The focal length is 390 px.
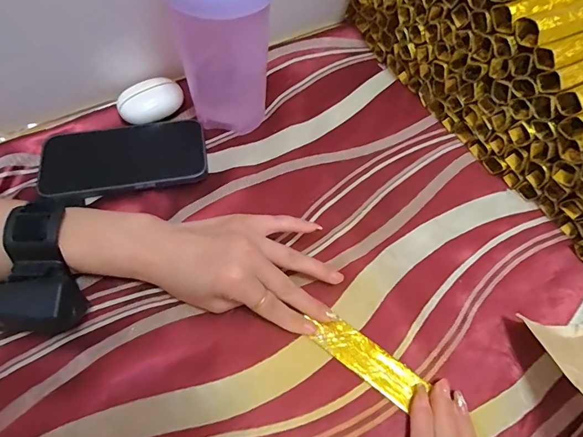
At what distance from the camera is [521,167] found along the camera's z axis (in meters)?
0.362

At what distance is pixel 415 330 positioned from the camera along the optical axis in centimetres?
30.6

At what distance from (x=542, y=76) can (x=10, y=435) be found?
468 mm

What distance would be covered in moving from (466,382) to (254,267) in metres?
0.178

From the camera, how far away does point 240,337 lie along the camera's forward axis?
0.295 metres

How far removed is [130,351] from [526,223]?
354 millimetres

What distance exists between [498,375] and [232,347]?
0.199 metres

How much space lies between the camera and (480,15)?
34.0 centimetres

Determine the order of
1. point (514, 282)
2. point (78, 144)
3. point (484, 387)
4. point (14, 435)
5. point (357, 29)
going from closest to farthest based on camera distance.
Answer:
point (14, 435) < point (484, 387) < point (514, 282) < point (78, 144) < point (357, 29)

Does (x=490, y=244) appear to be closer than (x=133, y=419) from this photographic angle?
No

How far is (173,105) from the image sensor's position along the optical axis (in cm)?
38.9

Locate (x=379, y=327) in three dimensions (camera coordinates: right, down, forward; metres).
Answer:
(0.069, 0.086, 0.307)

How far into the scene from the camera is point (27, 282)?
0.270m

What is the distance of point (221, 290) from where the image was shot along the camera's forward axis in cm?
26.8

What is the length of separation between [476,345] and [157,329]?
0.244 metres

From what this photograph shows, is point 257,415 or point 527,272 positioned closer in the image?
point 257,415

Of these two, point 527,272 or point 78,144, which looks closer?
point 527,272

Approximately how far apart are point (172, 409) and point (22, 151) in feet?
0.887

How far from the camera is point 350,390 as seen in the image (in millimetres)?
283

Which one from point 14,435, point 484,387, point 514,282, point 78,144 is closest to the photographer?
point 14,435

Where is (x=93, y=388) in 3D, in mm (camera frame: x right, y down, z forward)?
(-137, 117, 270)

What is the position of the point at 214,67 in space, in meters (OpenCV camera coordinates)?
(-0.075, -0.146, 0.379)

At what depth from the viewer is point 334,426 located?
0.887 ft
